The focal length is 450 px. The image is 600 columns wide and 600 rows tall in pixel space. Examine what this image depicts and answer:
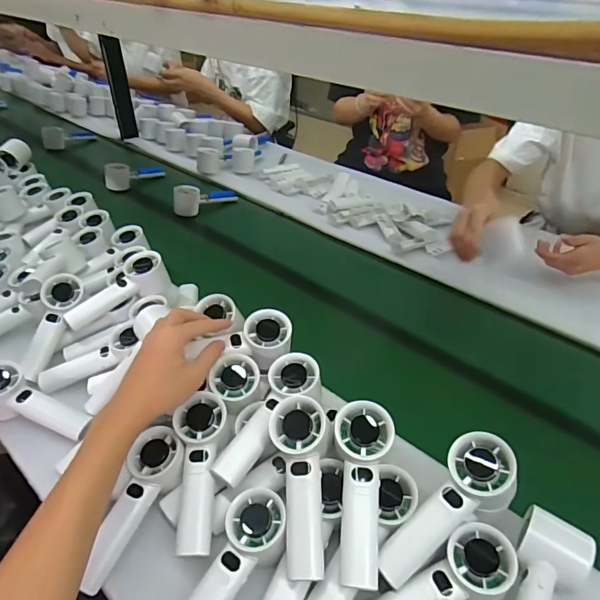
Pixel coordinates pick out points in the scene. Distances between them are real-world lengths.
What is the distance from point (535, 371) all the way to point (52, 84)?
1.814 metres

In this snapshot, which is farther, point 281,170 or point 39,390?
point 281,170

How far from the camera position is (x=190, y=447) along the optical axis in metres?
0.485

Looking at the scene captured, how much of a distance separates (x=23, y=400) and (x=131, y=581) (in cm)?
26.5

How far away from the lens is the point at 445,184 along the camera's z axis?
61.26 inches

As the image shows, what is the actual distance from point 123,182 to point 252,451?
2.920 ft

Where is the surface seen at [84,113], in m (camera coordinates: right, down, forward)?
(-0.746, -0.646, 1.566)

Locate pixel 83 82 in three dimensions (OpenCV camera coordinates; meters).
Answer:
(-0.780, -0.782, 1.633)

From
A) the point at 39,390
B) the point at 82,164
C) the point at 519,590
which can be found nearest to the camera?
the point at 519,590

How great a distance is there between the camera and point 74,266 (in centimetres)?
77.6

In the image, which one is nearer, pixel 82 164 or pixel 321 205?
pixel 321 205

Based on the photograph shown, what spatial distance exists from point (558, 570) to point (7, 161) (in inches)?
47.82

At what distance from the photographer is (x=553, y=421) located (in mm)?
630

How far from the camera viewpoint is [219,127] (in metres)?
1.398

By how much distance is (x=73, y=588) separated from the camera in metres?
0.358

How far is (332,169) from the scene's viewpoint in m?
1.158

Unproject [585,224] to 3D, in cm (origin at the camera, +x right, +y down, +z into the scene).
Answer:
(65.1, -17.2, 103.4)

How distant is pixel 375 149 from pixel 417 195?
1.747 feet

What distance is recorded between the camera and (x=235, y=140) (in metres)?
1.282

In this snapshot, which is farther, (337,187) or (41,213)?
(337,187)

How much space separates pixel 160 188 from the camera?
119.8 centimetres

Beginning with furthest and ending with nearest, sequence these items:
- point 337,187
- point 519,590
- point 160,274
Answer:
point 337,187 > point 160,274 > point 519,590

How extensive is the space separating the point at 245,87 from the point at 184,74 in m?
0.216
